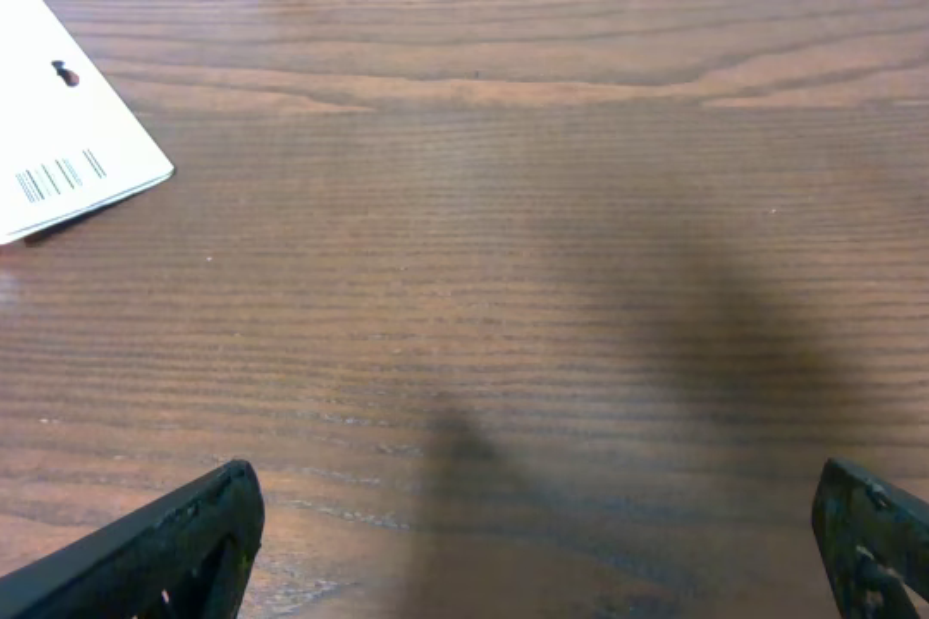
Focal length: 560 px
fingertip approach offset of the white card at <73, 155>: 0.159 metres
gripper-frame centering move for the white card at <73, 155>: 0.188 metres to the left, then 0.034 metres up
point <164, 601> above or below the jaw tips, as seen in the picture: below
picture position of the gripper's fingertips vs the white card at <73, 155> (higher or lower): lower
